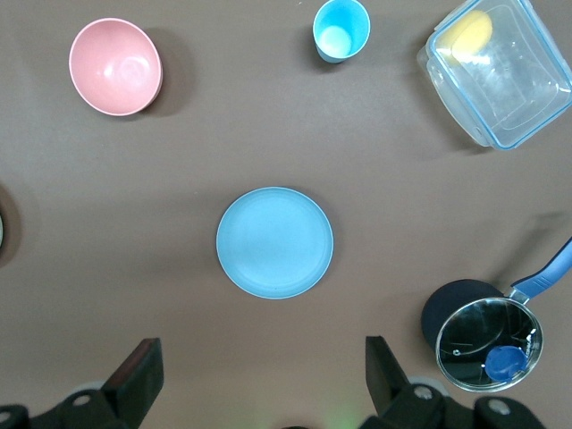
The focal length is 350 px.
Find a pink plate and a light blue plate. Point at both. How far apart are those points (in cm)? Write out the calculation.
Pink plate: pixel (116, 71), depth ≈ 54.6 cm
Light blue plate: pixel (274, 237), depth ≈ 60.7 cm
Difference across the image ≈ 36.5 cm
Depth difference = 60.7 − 54.6 = 6.1 cm
Distance = √(difference across the image² + depth difference²) = √(36.5² + 6.1²) = 37.0 cm
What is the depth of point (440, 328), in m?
0.564
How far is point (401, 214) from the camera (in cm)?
59.7
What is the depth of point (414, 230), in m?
0.603
